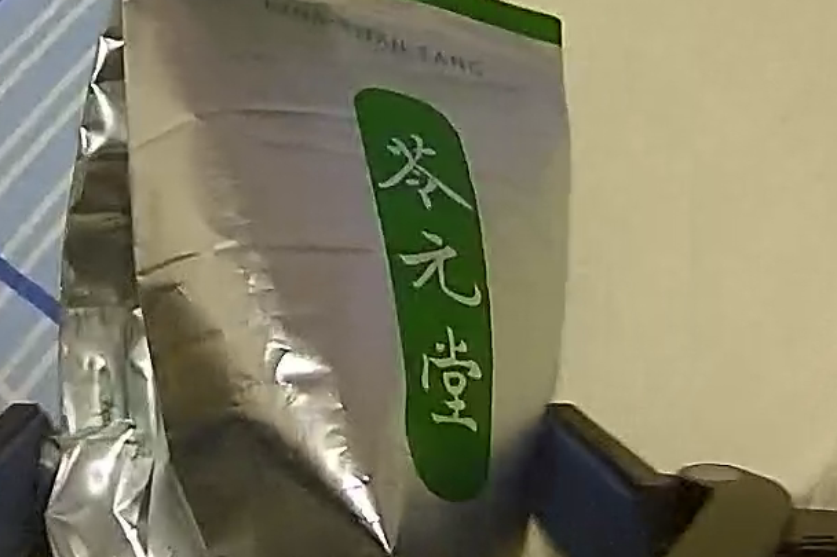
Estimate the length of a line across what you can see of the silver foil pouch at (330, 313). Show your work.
Physical size ≈ 6.3 cm
Endpoints: (62, 289), (558, 334)
Size in the image = sqrt((558 - 62)^2 + (334 - 289)^2) = 498 px
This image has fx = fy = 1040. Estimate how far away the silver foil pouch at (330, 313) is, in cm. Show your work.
Depth = focal length * physical size / size in the image = 1040 * 6.3 / 498 = 13.2 cm
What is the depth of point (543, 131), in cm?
15.0
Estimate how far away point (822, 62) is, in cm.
19.3
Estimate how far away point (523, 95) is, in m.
0.152
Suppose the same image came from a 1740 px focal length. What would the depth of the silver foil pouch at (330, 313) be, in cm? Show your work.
Depth = focal length * physical size / size in the image = 1740 * 6.3 / 498 = 22.0 cm
